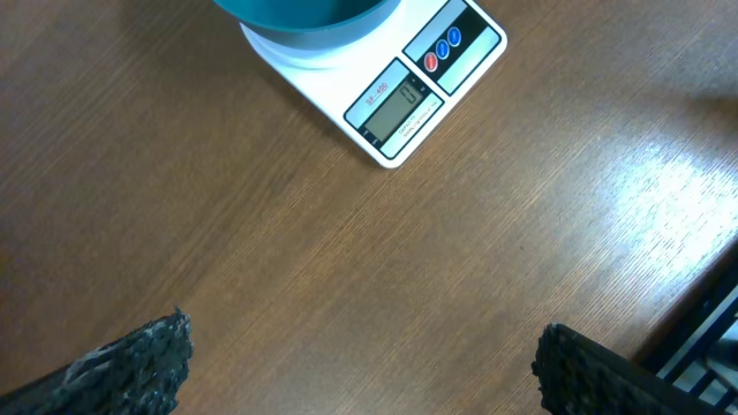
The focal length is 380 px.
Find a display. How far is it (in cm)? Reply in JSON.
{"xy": [406, 97], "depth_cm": 31.0}
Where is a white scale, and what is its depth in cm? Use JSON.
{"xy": [385, 82], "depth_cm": 30.9}
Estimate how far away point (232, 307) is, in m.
0.324
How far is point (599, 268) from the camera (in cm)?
31.4
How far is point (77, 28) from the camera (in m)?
0.346
